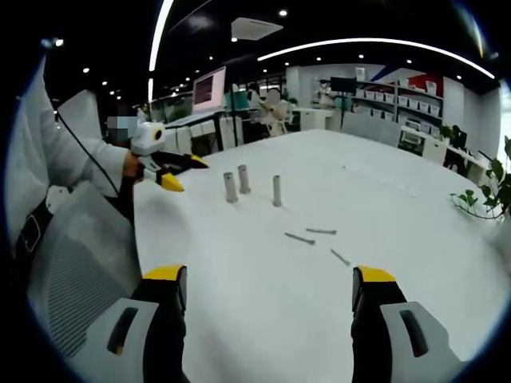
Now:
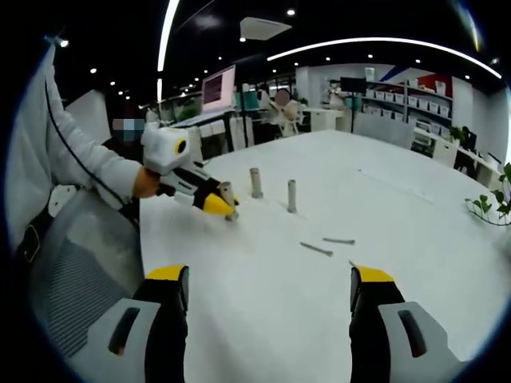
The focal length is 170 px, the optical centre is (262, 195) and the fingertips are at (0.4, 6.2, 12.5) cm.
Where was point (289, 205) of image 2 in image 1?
[274, 199]
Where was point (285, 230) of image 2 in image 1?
[271, 223]
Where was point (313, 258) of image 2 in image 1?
[298, 249]
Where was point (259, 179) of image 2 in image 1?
[246, 175]
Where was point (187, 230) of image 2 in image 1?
[179, 226]
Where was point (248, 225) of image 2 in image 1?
[237, 219]
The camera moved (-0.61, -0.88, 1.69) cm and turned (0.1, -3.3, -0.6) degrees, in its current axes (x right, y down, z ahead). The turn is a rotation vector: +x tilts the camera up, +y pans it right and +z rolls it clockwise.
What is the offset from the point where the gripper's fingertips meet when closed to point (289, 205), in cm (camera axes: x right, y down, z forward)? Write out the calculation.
Same point in image 1: (274, 199)
Lens distortion: small
With the camera's turn undone = (274, 199) rotated by (-0.1, 3.3, 0.6) degrees = (284, 199)
Disparity in y = 199 - 205 = -6 px, too small to triangulate
Depth by eye ≈ 31.4 cm
Right of the camera = (x - centre x) · depth / focal length = (289 - 262) · 31.4 / 170 = 5.0 cm
Down from the camera = (y - centre y) · depth / focal length = (205 - 195) · 31.4 / 170 = 1.8 cm
Offset = (right, down, depth) - fingertips = (5.0, 1.8, 31.4) - (0.4, 6.2, 12.5) = (4.6, -4.4, 18.9) cm
Between the fingers? no
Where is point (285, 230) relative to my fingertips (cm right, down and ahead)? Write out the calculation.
Same point in image 1: (271, 223)
Lens distortion: small
With the camera's turn undone = (271, 223) rotated by (-0.1, 3.3, 0.6) degrees = (281, 224)
Disparity in y = 224 - 230 = -6 px, too small to triangulate
Depth by eye ≈ 27.8 cm
Right of the camera ≈ 3.8 cm
Down from the camera ≈ 5.9 cm
Offset = (right, down, depth) - fingertips = (3.8, 5.9, 27.8) - (0.4, 6.2, 12.5) = (3.4, -0.3, 15.3) cm
Between the fingers? no
